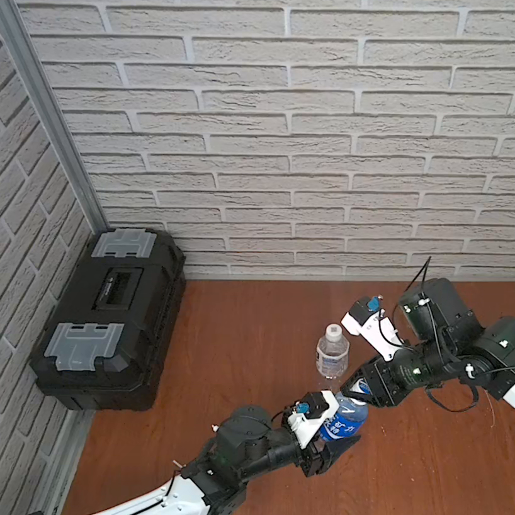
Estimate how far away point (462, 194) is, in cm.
107.3
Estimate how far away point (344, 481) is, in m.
0.888
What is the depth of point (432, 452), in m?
0.926
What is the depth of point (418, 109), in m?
0.915
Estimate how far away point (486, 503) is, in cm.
87.0
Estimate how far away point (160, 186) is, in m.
1.055
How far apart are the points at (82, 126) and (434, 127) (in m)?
0.729
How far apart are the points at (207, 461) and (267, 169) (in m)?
0.657
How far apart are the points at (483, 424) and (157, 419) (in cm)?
69.7
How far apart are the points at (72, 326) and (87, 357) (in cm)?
9.2
